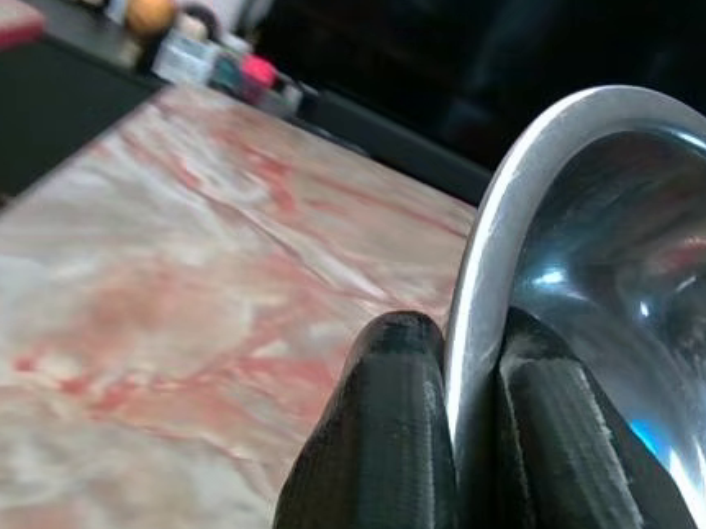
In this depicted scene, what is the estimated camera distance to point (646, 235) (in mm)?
154

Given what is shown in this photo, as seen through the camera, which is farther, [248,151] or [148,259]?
[248,151]

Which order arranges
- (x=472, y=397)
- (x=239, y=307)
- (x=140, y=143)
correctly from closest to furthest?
(x=472, y=397) < (x=239, y=307) < (x=140, y=143)

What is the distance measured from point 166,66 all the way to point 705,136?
4.066ft

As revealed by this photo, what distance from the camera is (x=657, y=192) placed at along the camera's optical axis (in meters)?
0.15

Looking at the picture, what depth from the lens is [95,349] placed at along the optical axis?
31.9 cm

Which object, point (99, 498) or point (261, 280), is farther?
point (261, 280)

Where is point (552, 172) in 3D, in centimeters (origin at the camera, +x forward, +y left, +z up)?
(10.2, -3.1, 1.4)

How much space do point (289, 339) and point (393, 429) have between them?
344 mm

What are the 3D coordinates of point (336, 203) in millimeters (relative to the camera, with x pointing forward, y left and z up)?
(657, 15, 58)

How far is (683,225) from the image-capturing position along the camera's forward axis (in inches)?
6.12

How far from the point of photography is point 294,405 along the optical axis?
1.141 feet

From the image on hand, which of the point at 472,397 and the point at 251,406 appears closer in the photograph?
the point at 472,397

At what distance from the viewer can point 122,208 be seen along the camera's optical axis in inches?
17.87

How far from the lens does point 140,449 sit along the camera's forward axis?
0.904 feet

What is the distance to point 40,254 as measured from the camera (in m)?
0.37

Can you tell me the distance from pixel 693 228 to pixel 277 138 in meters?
0.65

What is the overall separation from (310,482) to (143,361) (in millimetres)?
280

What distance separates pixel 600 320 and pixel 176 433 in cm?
20.2

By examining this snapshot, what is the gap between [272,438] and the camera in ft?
1.04

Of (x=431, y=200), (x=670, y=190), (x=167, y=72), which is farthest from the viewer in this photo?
(x=167, y=72)

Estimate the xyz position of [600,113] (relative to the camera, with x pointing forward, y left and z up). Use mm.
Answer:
(119, -45, 27)

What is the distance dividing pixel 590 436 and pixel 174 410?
26.7cm
